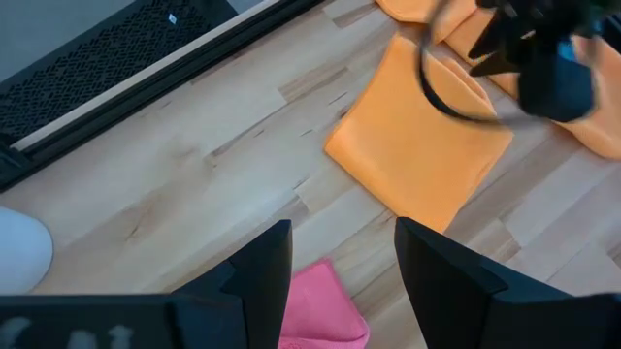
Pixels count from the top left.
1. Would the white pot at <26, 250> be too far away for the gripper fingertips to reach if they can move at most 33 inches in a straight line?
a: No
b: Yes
a: No
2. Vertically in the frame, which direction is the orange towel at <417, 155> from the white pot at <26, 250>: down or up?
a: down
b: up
b: up
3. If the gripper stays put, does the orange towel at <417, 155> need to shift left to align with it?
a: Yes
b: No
a: Yes
